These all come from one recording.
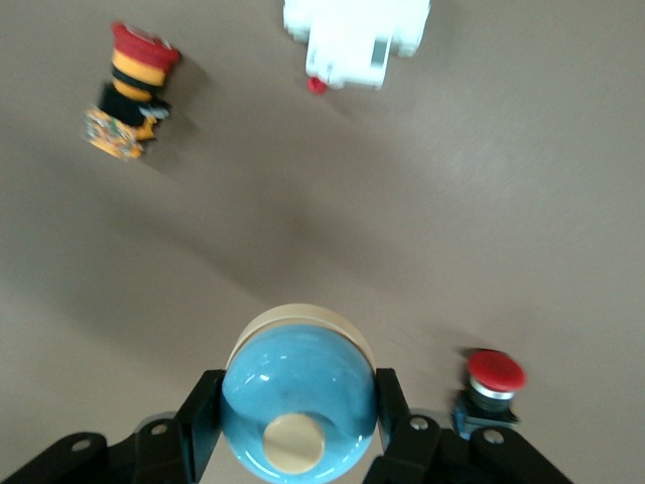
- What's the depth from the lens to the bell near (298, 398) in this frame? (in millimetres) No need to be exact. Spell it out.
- one hundred twenty-six millimetres
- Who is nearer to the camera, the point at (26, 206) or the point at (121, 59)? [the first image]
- the point at (121, 59)
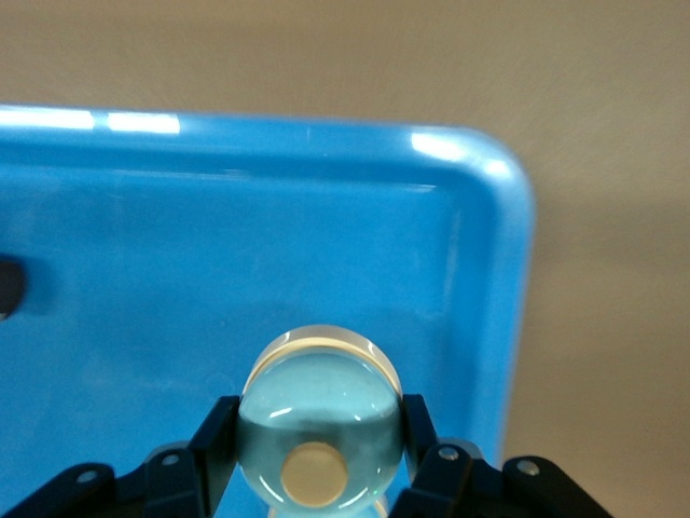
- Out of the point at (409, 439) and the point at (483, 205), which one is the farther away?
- the point at (483, 205)
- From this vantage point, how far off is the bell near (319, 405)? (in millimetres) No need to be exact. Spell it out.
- one hundred thirty-one millimetres
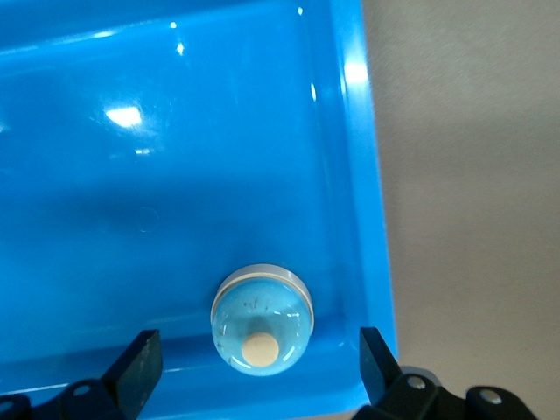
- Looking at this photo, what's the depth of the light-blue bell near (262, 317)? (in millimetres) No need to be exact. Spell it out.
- one hundred eighty-three millimetres
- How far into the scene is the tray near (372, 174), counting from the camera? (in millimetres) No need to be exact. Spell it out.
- one hundred seventy-two millimetres
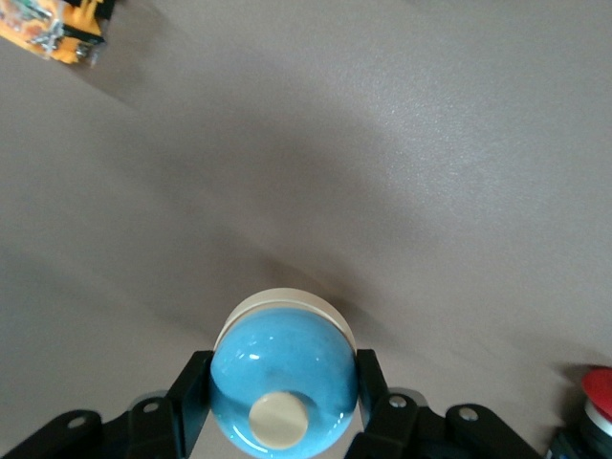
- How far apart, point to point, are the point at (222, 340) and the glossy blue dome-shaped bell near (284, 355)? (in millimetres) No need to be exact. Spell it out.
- thirty millimetres
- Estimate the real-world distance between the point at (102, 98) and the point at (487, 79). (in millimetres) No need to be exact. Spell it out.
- one hundred seventy-three millimetres
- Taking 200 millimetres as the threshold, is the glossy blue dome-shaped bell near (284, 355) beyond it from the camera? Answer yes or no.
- no
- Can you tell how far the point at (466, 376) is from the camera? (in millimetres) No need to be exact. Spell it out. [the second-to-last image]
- two hundred thirty-three millimetres
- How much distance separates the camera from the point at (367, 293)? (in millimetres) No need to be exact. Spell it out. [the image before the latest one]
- one hundred eighty-seven millimetres
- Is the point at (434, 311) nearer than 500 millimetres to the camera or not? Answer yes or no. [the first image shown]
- yes
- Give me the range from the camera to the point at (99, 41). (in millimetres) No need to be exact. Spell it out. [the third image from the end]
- one hundred eighty-six millimetres
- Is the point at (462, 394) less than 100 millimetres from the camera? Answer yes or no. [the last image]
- no
